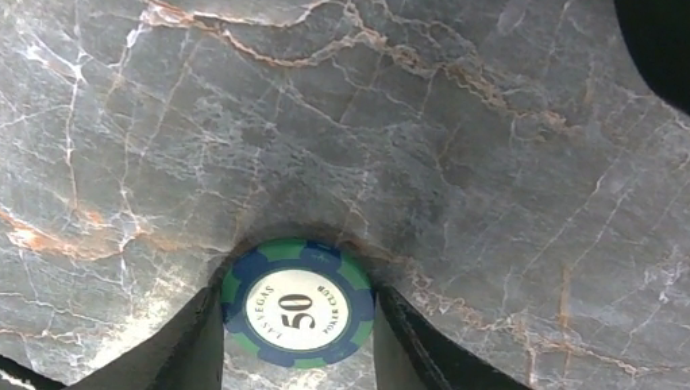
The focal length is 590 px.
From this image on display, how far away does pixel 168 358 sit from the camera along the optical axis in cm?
9.3

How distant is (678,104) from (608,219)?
0.065 meters

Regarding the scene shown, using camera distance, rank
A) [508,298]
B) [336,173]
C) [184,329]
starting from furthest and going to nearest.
[508,298] → [336,173] → [184,329]

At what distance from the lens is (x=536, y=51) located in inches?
4.77

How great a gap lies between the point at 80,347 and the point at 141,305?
0.025m

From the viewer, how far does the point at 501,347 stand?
0.162 metres

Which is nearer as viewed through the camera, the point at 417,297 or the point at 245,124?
the point at 245,124

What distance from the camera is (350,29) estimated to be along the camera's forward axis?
4.60 inches

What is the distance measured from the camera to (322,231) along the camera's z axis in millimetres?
140

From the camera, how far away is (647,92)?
12.7cm

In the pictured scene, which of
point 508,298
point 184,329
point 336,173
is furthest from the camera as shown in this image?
point 508,298

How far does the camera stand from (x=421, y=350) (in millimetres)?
99

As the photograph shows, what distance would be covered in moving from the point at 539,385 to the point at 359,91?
10.5 centimetres

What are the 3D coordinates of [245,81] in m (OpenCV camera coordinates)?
(-0.021, -0.023, 0.121)

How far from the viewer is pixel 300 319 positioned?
0.146 metres

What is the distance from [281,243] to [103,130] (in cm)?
4.8

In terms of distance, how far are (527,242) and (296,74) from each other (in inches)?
2.72

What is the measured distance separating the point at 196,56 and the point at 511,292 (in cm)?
9.6

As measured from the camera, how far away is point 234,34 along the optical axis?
0.381ft

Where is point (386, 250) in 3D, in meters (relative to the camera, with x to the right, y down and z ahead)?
(0.010, 0.014, 0.144)

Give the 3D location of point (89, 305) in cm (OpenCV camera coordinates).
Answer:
(-6.7, 2.9, 14.8)

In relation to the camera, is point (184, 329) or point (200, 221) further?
point (200, 221)

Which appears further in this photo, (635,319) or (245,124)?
(635,319)
